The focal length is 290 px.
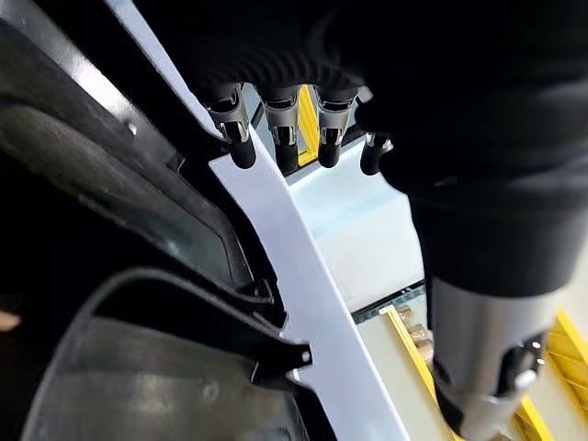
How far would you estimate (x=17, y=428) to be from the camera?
85 mm

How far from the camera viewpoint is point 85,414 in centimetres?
10.7

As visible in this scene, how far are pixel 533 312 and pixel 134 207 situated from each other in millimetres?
179

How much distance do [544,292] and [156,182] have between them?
0.688 feet

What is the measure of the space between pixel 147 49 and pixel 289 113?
10.4 cm

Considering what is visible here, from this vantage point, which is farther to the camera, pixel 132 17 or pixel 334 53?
pixel 132 17

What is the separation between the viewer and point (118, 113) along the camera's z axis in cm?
18.3

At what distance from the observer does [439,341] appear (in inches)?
3.49

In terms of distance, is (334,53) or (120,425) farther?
(120,425)

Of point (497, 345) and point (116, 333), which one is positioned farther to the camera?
point (116, 333)

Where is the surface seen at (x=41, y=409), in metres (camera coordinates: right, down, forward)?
(-0.085, 0.057, 0.094)

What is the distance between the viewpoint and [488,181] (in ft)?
0.191

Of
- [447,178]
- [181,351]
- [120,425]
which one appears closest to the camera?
[447,178]

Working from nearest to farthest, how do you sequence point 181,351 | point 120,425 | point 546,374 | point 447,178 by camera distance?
1. point 447,178
2. point 120,425
3. point 181,351
4. point 546,374

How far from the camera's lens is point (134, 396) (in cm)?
12.8

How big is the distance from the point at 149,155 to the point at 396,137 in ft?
0.625

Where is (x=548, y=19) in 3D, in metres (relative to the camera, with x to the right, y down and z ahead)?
(0.040, -0.035, 0.046)

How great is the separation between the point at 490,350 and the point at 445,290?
2.0 centimetres

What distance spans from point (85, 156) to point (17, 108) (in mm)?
30

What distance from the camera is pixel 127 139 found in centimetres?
18.6

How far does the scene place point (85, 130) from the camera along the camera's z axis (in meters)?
0.151

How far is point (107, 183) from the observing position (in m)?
0.149

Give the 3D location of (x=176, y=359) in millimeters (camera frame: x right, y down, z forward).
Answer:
(-66, 66, 155)
